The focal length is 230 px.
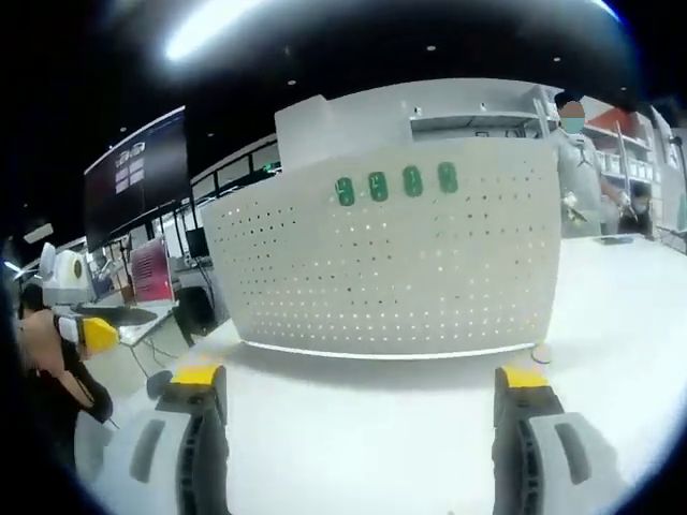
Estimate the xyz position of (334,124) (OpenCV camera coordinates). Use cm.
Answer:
(-30.0, -184.1, 260.4)

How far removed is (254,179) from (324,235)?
13.855 ft

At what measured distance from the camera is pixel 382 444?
233mm

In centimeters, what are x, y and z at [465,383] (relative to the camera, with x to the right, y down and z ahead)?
(17.8, 19.7, 30.7)

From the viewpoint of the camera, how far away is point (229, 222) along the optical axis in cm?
42.3

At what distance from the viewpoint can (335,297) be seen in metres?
0.403

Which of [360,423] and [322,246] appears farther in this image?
[322,246]

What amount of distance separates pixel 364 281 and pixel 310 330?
16.7 centimetres

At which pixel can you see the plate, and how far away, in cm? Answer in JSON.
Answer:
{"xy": [397, 268], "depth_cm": 35.4}

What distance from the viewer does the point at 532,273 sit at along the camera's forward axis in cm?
29.2

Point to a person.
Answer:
[580, 150]

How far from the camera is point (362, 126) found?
99.59 inches

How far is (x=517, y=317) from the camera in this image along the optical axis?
0.319 m

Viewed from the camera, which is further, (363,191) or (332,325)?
(332,325)

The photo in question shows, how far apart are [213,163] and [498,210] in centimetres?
513.0

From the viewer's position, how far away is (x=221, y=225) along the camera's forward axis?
1.419 feet

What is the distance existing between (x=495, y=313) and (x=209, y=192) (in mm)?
5594

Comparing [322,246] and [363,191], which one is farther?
[322,246]

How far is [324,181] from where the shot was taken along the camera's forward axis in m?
0.342
